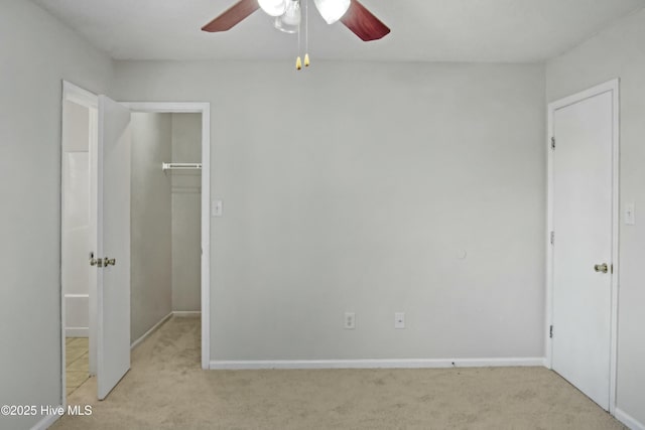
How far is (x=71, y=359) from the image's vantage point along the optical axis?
11.5 ft

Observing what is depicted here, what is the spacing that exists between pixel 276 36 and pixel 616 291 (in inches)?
108

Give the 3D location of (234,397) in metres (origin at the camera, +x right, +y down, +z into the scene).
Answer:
(-0.60, 1.24, 2.83)

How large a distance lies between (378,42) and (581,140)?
159 cm

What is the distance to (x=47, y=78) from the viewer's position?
8.00 feet

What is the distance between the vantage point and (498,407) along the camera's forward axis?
271 cm

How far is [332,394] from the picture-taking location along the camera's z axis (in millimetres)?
2883

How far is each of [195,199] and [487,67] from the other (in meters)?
3.36

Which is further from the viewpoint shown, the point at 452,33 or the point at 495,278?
the point at 495,278

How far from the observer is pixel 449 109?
336cm

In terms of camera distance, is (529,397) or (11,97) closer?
(11,97)

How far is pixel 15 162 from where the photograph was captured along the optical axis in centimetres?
218

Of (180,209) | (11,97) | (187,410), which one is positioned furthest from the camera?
(180,209)

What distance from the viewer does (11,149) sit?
215cm

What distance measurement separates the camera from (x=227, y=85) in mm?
3309

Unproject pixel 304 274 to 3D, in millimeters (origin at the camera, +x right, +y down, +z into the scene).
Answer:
(-142, 478, 3348)

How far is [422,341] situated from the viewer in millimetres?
3371

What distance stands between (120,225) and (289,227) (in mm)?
1252

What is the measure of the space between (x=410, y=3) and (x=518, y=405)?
2.59 m

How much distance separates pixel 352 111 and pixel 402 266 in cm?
131

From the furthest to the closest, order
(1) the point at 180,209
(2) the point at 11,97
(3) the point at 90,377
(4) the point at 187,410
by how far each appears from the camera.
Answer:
(1) the point at 180,209 → (3) the point at 90,377 → (4) the point at 187,410 → (2) the point at 11,97

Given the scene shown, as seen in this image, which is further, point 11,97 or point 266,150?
point 266,150

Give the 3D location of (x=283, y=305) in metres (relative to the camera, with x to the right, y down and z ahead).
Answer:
(-0.31, 0.73, 3.34)
